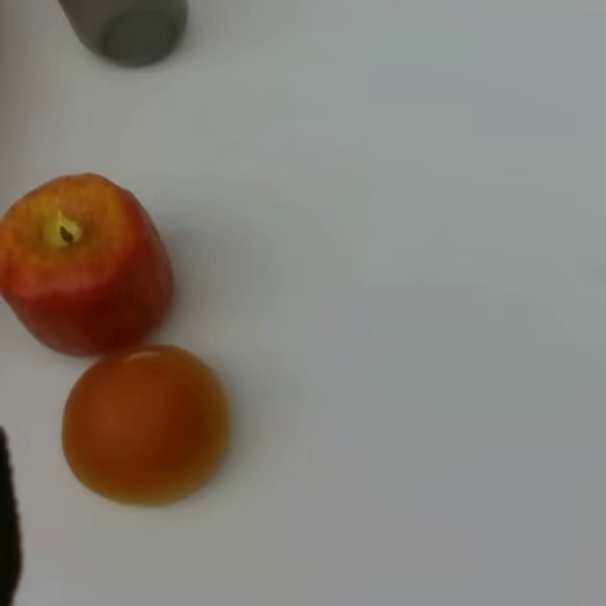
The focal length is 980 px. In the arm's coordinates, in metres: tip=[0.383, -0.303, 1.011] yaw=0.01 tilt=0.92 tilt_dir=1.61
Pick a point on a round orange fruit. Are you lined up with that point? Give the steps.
Round orange fruit: at (146, 414)
Spot straight below the gripper: below the picture
Offset right in the picture ≈ -0.098 m
Offset up in the picture ≈ 0.093 m
Picture right, in the arm's axes = (cos(yaw), sin(yaw)) = (cos(0.01), sin(0.01)) = (1.000, 0.010)
Picture up, in the arm's axes = (-sin(yaw), cos(yaw)) = (-0.010, 1.000)
Move = offset right × picture right + offset up × picture up = -0.098 × (1.000, 0.010) + 0.093 × (-0.010, 1.000) = (-0.099, 0.092) m
New position = tip + move = (0.383, -0.303) + (-0.099, 0.092) = (0.284, -0.211) m
Length of the move = √((-0.099)² + 0.092²) = 0.135 m
Lined up (within 0.02 m)? 0.135 ≥ 0.02, so no
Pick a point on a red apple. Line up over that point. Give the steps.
Red apple: at (77, 253)
Spot straight below the gripper: below the picture
Offset right in the picture ≈ -0.130 m
Offset up in the picture ≈ 0.156 m
Picture right, in the arm's axes = (cos(yaw), sin(yaw)) = (cos(0.01), sin(0.01)) = (1.000, 0.010)
Picture up, in the arm's axes = (-sin(yaw), cos(yaw)) = (-0.010, 1.000)
Move = offset right × picture right + offset up × picture up = -0.130 × (1.000, 0.010) + 0.156 × (-0.010, 1.000) = (-0.132, 0.155) m
New position = tip + move = (0.383, -0.303) + (-0.132, 0.155) = (0.251, -0.148) m
Length of the move = √((-0.132)² + 0.155²) = 0.204 m
Already lined up (within 0.02 m)? 0.204 ≥ 0.02, so no
